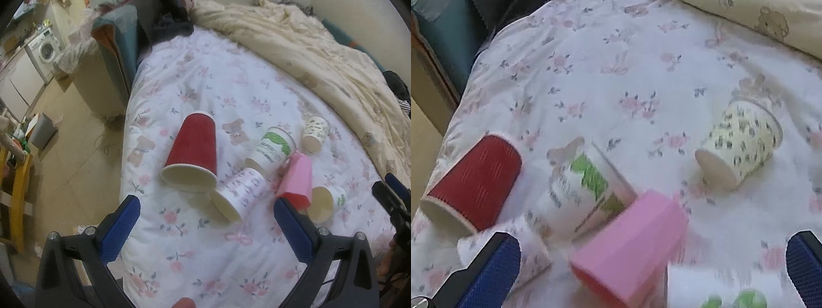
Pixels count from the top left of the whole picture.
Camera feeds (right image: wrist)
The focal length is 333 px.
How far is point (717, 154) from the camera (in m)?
0.29
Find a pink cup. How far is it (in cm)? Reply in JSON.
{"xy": [628, 255], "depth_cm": 23.9}
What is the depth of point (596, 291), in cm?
25.7
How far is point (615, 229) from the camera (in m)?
0.26
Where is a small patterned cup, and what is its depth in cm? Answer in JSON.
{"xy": [741, 141], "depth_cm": 29.7}
